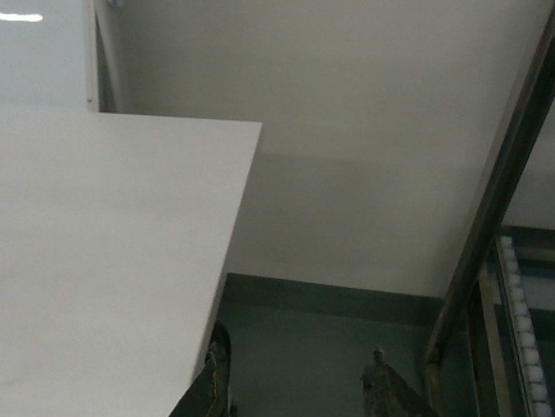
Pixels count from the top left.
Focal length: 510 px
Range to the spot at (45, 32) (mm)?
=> 716 mm or so.
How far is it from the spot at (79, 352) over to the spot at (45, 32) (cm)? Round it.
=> ~51 cm
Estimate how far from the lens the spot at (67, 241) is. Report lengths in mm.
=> About 495 mm.
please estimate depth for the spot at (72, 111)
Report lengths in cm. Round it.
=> Roughly 72 cm.
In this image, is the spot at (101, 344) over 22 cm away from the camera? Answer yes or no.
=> yes
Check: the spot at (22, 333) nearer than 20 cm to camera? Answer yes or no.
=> no
